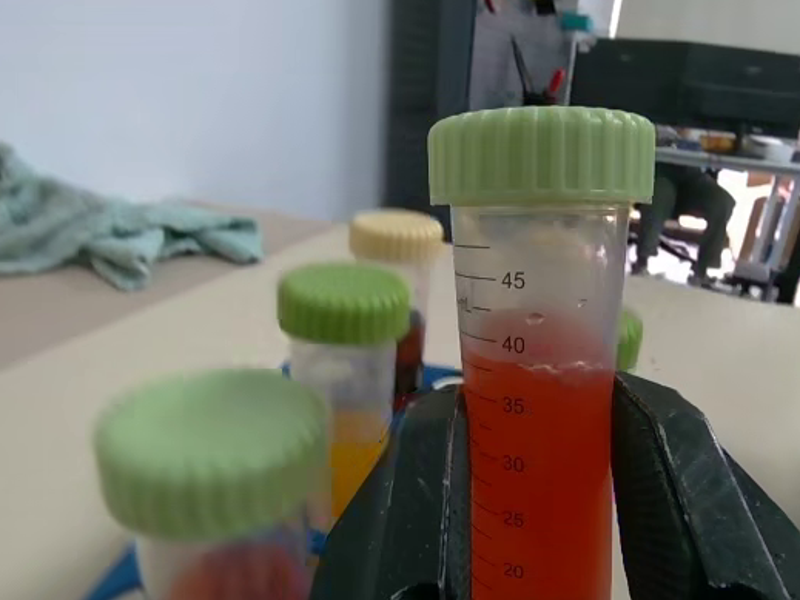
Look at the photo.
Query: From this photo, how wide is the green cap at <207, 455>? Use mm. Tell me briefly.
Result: Something like 36 mm.
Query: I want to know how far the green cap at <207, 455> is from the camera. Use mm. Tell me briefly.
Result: Around 90 mm.
